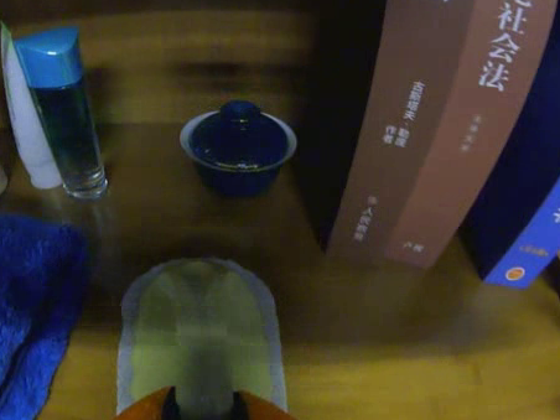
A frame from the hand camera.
Q: Tell me which of the wooden countertop at [424, 378] and the dark blue lidded cup at [238, 149] sits nearer to the lens. Answer in a sentence.
A: Comparing how far the wooden countertop at [424, 378] and the dark blue lidded cup at [238, 149] are from the camera, the nearer is the wooden countertop.
Q: Please report the distance between the lens and the blue-capped bottle at [65, 112]. Answer in a sentence.
A: As far as I can tell, the blue-capped bottle at [65, 112] is 21.4 cm from the camera.
Q: How much distance separates the camera from pixel [405, 280]? Answer in a sentence.
A: The distance between the lens and pixel [405, 280] is 24.7 cm.
Q: Judging by depth only, is pixel [503, 155] nearer to the viewer than pixel [40, 294]?
A: no
Q: How far off is pixel [198, 201] from whoever took this picture? Answer in a sentence.
A: Relative to the camera, pixel [198, 201] sits at a depth of 28.4 cm.
Q: Kindly provide the distance between the blue-capped bottle at [65, 112] and pixel [217, 259]. Answer in a sentence.
A: The distance from the blue-capped bottle at [65, 112] to pixel [217, 259] is 14.0 cm.
Q: How far off is pixel [512, 237] from whoever took this picture? Answer in a sentence.
A: The distance from the camera to pixel [512, 237] comes out to 22.2 cm.
